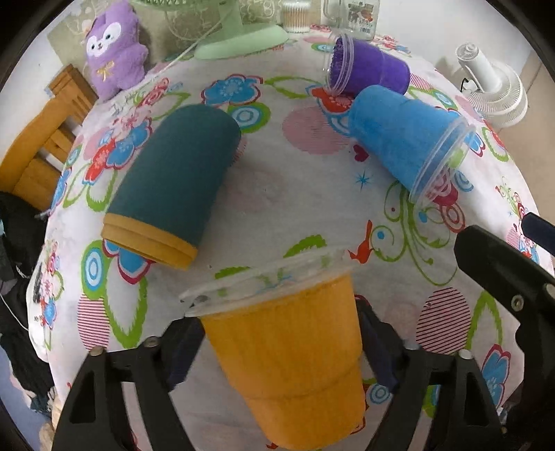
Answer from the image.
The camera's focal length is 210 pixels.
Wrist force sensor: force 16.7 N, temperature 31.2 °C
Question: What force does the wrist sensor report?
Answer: The wrist sensor reports a force of 16.7 N.

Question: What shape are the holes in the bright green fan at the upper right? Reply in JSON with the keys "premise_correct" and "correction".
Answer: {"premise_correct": false, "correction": "The fan at the upper right is white, not bright green."}

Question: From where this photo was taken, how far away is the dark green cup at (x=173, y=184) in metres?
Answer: 0.100m

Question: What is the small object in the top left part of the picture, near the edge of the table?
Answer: It is a purple stuffed toy or figurine with a face.

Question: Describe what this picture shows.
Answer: Several colored cups lie on a table with a flowered cloth, with dark gripper parts in view, a purple toy at the back and a small white fan at the upper right.

